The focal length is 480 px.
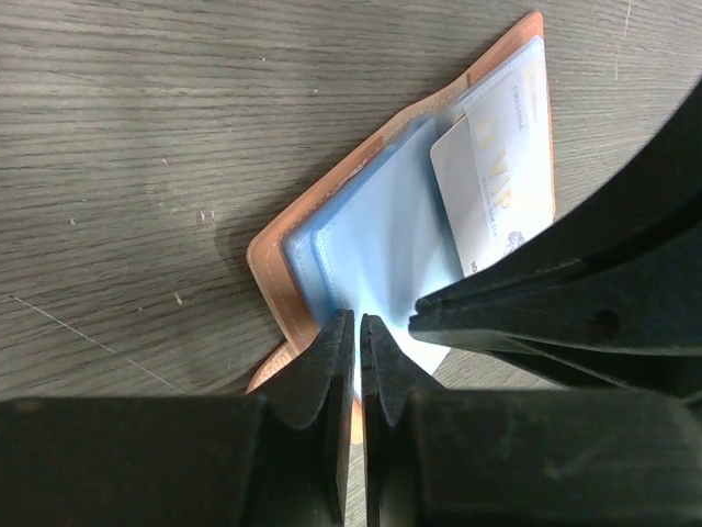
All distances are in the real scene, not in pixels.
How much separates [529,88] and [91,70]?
0.489 ft

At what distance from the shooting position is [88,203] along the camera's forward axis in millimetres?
102

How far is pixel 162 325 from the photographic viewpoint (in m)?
0.122

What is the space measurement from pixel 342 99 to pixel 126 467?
0.124 meters

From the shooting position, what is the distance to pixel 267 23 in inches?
4.60

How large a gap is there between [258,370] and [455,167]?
0.094 meters

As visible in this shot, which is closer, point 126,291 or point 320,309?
point 126,291

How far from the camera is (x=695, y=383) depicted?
105 mm

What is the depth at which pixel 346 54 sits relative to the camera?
5.30 inches

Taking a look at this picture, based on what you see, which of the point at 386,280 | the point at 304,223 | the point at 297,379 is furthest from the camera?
the point at 386,280

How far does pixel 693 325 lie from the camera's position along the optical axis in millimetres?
78

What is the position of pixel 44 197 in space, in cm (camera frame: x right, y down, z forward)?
(-6.2, -1.3, 9.7)

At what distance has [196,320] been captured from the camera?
12.8 centimetres

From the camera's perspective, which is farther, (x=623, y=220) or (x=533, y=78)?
(x=533, y=78)

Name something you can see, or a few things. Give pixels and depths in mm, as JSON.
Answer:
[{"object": "card", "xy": [496, 187], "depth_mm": 184}]

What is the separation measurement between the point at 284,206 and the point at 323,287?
0.026 m

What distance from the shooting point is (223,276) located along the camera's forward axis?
0.129 meters

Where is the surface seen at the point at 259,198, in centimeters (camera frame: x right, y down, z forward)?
(-2.5, -1.8, 13.0)
